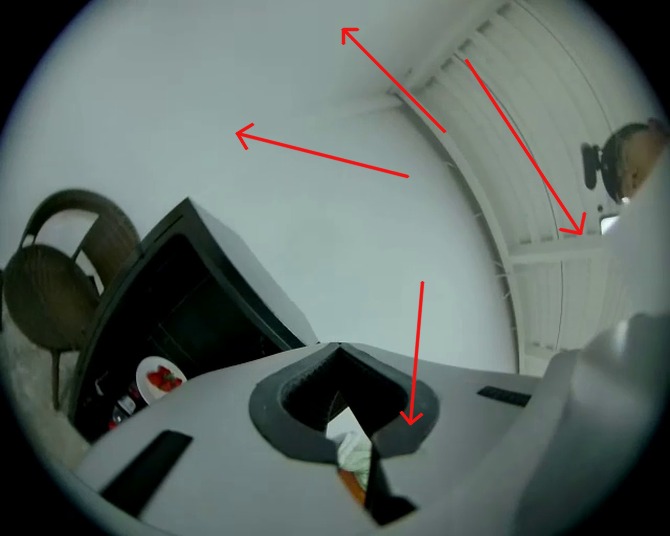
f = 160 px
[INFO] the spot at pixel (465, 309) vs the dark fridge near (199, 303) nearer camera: The dark fridge near (199, 303)
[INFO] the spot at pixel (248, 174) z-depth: 0.667m
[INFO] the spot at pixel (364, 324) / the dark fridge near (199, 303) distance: 0.751m
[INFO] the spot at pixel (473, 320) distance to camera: 1.130m
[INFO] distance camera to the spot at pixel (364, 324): 0.829m
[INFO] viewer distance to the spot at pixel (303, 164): 0.757m
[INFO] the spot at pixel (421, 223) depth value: 0.995m
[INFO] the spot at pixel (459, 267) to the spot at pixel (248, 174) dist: 1.563m
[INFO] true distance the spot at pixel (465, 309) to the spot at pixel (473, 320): 0.217m
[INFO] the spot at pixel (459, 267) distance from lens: 1.088m
